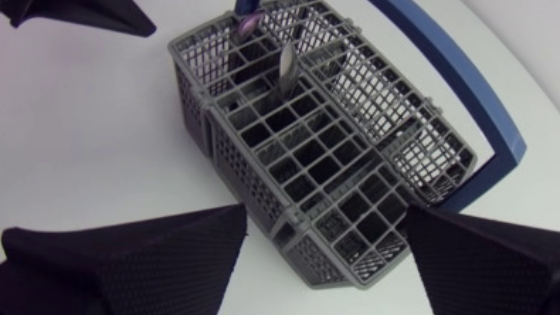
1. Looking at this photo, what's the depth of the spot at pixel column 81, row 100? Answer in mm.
320 millimeters
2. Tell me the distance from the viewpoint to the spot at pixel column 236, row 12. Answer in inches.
9.6 inches
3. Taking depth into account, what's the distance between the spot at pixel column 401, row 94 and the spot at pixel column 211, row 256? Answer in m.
0.211 meters
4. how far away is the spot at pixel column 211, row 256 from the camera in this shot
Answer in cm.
9.2 centimeters
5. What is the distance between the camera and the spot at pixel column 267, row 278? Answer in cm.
27.9 centimeters
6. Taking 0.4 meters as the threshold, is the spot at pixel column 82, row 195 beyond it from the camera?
no
